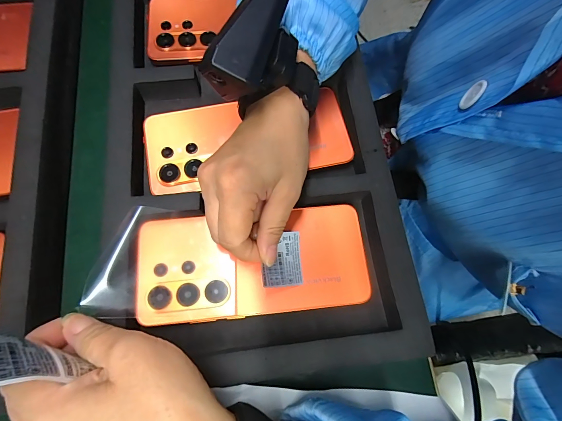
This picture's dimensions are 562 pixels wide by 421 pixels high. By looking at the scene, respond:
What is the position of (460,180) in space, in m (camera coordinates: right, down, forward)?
(0.132, -0.022, 0.224)

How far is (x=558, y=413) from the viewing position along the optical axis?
17.4 centimetres

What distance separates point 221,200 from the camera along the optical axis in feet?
0.596

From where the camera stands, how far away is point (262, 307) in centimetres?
22.1

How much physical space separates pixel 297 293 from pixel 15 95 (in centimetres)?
28.1

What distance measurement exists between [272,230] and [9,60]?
28.2cm

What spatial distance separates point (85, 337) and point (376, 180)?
0.216 m

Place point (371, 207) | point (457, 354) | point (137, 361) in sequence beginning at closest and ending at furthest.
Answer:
point (137, 361) < point (371, 207) < point (457, 354)

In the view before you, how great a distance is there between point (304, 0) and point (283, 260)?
0.590 feet

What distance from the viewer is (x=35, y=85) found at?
0.814 feet

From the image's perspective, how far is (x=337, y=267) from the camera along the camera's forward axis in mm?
238

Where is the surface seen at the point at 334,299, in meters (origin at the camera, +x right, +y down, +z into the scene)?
(0.040, 0.067, 0.227)

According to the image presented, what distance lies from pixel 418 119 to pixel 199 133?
0.183 m

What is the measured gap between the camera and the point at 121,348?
0.481 ft

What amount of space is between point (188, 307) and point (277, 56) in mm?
177

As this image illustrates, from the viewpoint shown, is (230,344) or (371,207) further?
(371,207)

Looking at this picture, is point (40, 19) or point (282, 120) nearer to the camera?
point (282, 120)

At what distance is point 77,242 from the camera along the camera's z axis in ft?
0.823

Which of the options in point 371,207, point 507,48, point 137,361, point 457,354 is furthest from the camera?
point 457,354

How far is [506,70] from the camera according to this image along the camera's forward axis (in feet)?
0.606

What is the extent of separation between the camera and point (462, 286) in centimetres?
34.4

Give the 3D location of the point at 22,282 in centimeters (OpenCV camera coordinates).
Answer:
(-17.1, 4.8, 20.0)

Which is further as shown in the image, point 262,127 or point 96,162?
point 96,162
